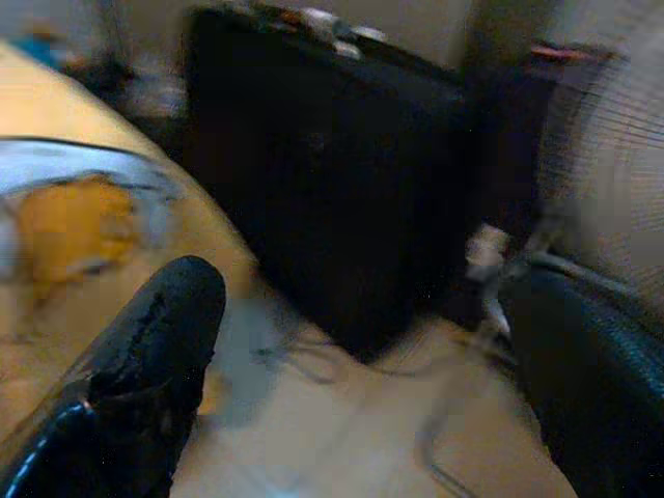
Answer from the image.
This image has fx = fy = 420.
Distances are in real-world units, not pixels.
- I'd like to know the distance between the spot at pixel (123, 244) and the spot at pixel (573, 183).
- 20.1 in.
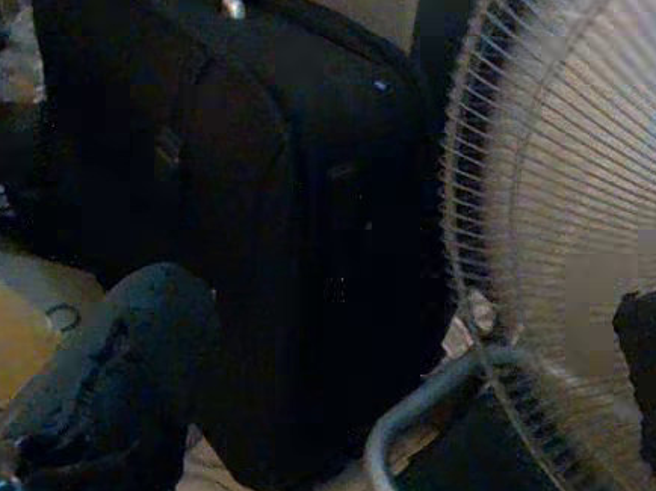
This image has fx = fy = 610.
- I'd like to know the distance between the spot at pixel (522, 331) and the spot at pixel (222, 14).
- 19.6 in.
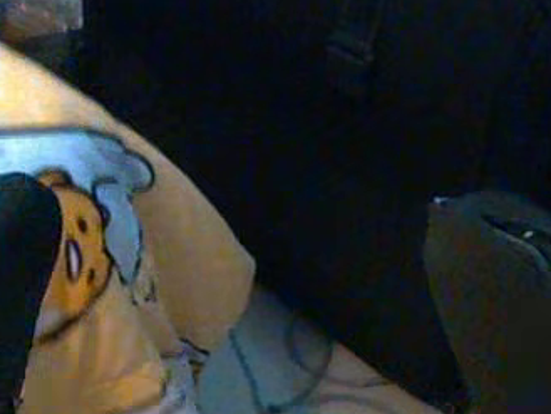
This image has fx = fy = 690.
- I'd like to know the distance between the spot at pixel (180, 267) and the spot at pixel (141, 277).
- 3.2 in.
